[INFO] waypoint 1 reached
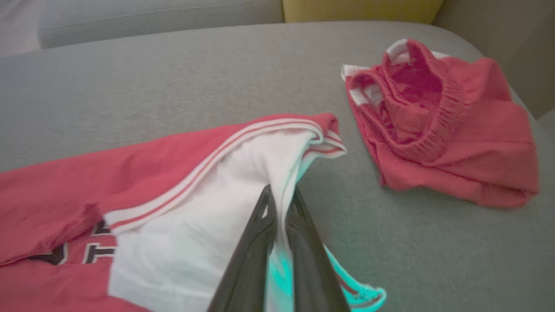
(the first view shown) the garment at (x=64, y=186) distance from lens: 6.9 inches
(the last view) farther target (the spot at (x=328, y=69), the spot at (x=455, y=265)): the spot at (x=328, y=69)
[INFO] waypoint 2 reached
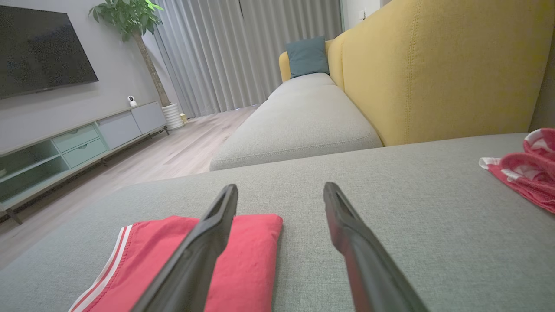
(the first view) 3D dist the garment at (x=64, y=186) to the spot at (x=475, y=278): 13.3 inches
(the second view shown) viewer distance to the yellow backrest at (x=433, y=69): 17.5 inches
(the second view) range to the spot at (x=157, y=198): 17.4 inches
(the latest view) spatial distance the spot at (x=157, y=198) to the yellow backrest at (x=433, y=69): 25.3 inches
